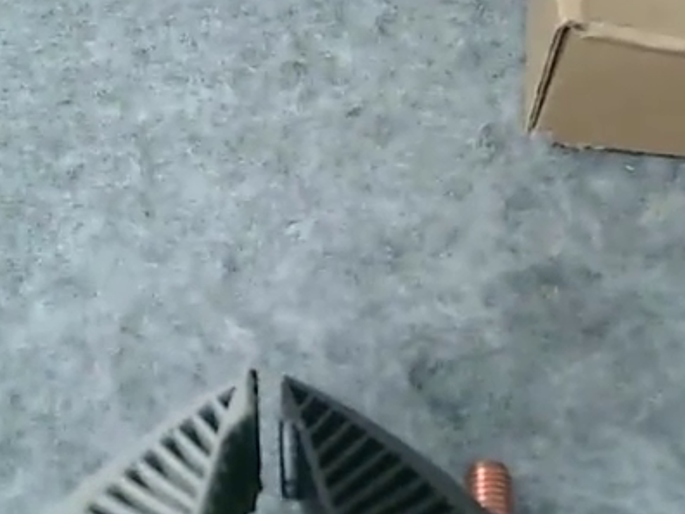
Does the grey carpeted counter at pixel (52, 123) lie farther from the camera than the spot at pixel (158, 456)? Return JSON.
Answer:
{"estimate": true}
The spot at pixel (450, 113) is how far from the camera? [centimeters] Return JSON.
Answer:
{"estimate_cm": 20.2}
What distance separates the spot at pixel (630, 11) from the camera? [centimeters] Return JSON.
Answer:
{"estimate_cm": 22.4}
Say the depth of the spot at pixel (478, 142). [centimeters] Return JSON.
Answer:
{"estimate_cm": 19.8}
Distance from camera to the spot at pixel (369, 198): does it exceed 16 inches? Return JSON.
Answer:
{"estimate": false}
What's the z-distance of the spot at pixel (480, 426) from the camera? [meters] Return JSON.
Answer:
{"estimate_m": 0.164}
